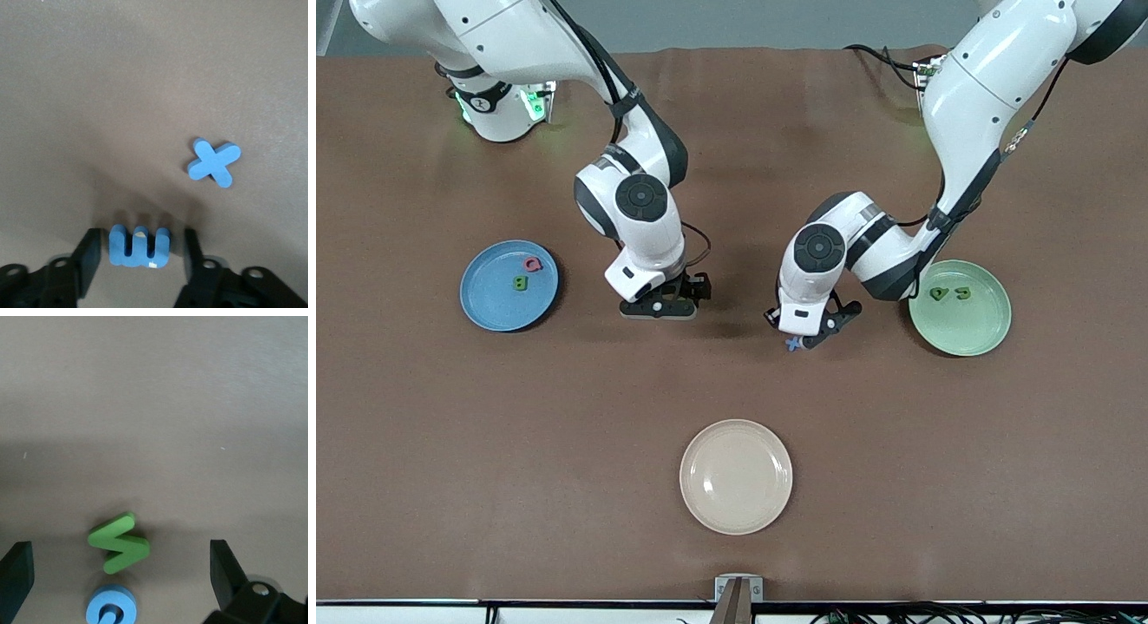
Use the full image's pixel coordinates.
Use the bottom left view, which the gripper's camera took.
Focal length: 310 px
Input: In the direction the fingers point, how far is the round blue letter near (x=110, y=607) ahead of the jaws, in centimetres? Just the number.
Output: 3.1
